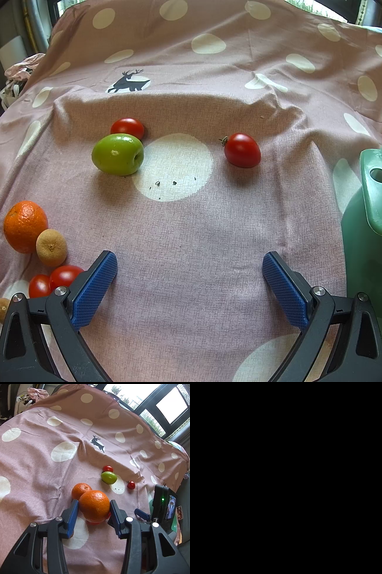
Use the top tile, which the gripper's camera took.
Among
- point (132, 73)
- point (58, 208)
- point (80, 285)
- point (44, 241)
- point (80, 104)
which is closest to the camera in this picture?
point (80, 285)

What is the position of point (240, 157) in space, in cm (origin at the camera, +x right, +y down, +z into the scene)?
(3.9, -2.6, 13.8)

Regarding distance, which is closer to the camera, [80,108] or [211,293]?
[211,293]

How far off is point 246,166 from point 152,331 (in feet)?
0.456

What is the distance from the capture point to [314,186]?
110 mm

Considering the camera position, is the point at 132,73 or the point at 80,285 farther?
the point at 132,73

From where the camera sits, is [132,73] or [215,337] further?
[132,73]

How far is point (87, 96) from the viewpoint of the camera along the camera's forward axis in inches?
6.40

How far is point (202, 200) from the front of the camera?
0.435 ft

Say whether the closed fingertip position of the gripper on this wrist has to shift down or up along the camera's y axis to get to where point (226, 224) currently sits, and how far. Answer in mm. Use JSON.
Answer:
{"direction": "up", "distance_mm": 22}

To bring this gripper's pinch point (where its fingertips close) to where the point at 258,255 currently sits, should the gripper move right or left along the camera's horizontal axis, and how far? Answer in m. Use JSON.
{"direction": "right", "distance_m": 0.042}

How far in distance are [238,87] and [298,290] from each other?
231 millimetres

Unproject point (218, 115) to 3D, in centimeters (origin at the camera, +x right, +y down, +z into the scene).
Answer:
(2.5, -6.9, 15.6)

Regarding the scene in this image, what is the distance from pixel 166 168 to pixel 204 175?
0.031 meters

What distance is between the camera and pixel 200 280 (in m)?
0.102

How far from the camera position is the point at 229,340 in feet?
0.255

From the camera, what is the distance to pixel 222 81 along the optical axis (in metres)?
0.224

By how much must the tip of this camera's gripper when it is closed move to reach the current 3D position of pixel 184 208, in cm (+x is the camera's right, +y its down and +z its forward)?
(-0.6, -3.1, 0.2)

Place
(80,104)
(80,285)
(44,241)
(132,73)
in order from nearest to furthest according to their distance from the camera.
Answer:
(80,285)
(44,241)
(80,104)
(132,73)

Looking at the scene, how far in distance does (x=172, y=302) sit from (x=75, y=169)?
145 mm

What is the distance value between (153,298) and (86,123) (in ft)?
0.588

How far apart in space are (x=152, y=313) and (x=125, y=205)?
3.12 inches

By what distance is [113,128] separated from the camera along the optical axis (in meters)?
0.145

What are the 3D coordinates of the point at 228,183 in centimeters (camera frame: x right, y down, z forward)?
(2.9, -0.6, 14.0)

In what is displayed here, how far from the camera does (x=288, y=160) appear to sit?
128mm

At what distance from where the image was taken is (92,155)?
0.426 ft

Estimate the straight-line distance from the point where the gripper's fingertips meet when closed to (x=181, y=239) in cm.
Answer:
1.8
